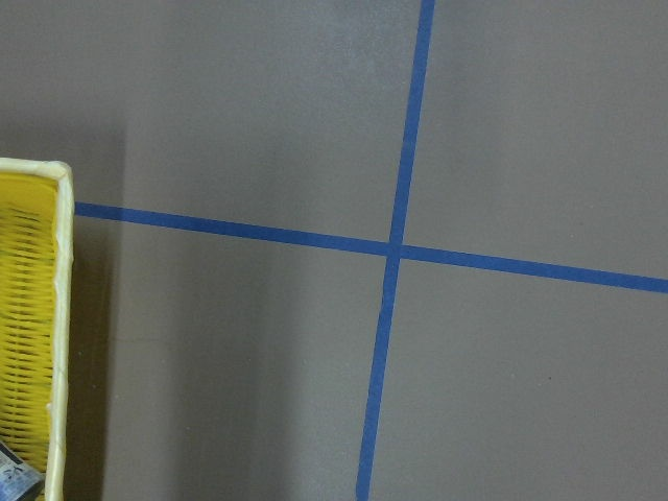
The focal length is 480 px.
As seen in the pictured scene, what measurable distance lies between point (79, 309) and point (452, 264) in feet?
0.911

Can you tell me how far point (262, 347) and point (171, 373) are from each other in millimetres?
69

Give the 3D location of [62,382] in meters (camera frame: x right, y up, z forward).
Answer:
(-0.160, -0.079, 0.283)

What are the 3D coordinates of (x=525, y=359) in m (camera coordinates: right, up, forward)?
(0.142, -0.082, 0.357)

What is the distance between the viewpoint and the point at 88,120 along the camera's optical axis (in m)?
0.361

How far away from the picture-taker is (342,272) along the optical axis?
358 mm

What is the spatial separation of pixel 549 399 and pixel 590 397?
0.030 m

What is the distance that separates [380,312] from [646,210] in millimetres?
211

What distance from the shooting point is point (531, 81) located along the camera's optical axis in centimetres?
35.8

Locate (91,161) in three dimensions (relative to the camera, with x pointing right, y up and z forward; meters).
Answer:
(-0.182, 0.065, 0.360)

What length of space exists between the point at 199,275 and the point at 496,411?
0.793 feet

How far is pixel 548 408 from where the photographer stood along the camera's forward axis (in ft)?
1.169

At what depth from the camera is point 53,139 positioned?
360mm

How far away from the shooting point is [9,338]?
0.348 m

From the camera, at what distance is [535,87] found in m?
0.358

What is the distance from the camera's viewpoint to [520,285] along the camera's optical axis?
1.171 feet

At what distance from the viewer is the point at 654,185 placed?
356 millimetres

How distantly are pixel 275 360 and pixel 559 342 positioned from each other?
212mm
